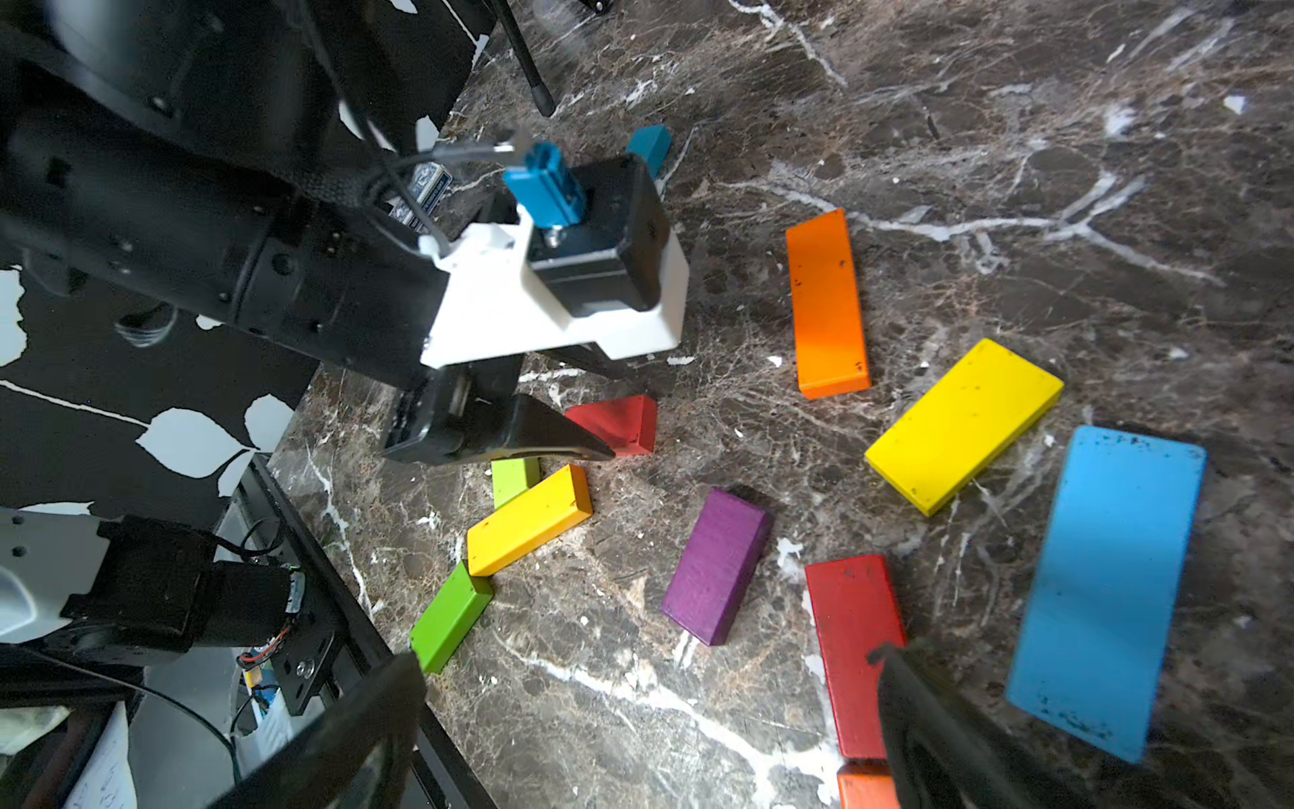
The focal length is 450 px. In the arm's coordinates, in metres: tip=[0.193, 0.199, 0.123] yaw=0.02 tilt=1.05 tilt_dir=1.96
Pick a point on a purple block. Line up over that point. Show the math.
Purple block: pixel (730, 534)
Going straight down, the gripper lands at: (797, 672)
Gap right in the image ≈ -0.018 m
Gap up in the image ≈ 0.050 m
Image right, in the arm's axes = (cos(yaw), sin(yaw)) = (cos(0.02), sin(0.02)) = (1.000, 0.020)
Image up, in the arm's axes = (-sin(yaw), cos(yaw)) = (-0.020, 1.000)
Move = gap right · image right + gap up · image up = -0.018 · (1.000, 0.020) + 0.050 · (-0.020, 1.000) = (-0.019, 0.050) m
New position = tip + move = (0.193, 0.199) + (-0.019, 0.050) = (0.174, 0.249) m
Distance to move = √((-0.019)² + 0.050²) = 0.053 m
Lined up before moving (within 0.02 m)? 0.053 ≥ 0.02, so no
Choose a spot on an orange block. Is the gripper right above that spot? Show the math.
Orange block: pixel (824, 288)
Going straight down, the gripper lands at: (797, 672)
Gap right in the image ≈ 0.041 m
Gap up in the image ≈ 0.152 m
Image right, in the arm's axes = (cos(yaw), sin(yaw)) = (cos(0.02), sin(0.02)) = (1.000, 0.020)
Image up, in the arm's axes = (-sin(yaw), cos(yaw)) = (-0.020, 1.000)
Move = gap right · image right + gap up · image up = 0.041 · (1.000, 0.020) + 0.152 · (-0.020, 1.000) = (0.038, 0.153) m
New position = tip + move = (0.193, 0.199) + (0.038, 0.153) = (0.231, 0.352) m
Distance to move = √(0.038² + 0.153²) = 0.158 m
Lined up (within 0.02 m)? 0.158 ≥ 0.02, so no
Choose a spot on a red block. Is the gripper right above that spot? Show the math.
Red block: pixel (851, 594)
Going straight down, the gripper lands at: (797, 672)
Gap right in the image ≈ 0.027 m
Gap up in the image ≈ 0.024 m
Image right, in the arm's axes = (cos(yaw), sin(yaw)) = (cos(0.02), sin(0.02)) = (1.000, 0.020)
Image up, in the arm's axes = (-sin(yaw), cos(yaw)) = (-0.020, 1.000)
Move = gap right · image right + gap up · image up = 0.027 · (1.000, 0.020) + 0.024 · (-0.020, 1.000) = (0.027, 0.025) m
New position = tip + move = (0.193, 0.199) + (0.027, 0.025) = (0.220, 0.224) m
Distance to move = √(0.027² + 0.025²) = 0.037 m
Lined up (within 0.02 m)? 0.037 ≥ 0.02, so no
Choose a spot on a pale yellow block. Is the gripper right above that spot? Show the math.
Pale yellow block: pixel (991, 397)
Going straight down, the gripper lands at: (797, 672)
Gap right in the image ≈ 0.088 m
Gap up in the image ≈ 0.084 m
Image right, in the arm's axes = (cos(yaw), sin(yaw)) = (cos(0.02), sin(0.02)) = (1.000, 0.020)
Image up, in the arm's axes = (-sin(yaw), cos(yaw)) = (-0.020, 1.000)
Move = gap right · image right + gap up · image up = 0.088 · (1.000, 0.020) + 0.084 · (-0.020, 1.000) = (0.086, 0.086) m
New position = tip + move = (0.193, 0.199) + (0.086, 0.086) = (0.279, 0.285) m
Distance to move = √(0.086² + 0.086²) = 0.122 m
Lined up (within 0.02 m)? 0.122 ≥ 0.02, so no
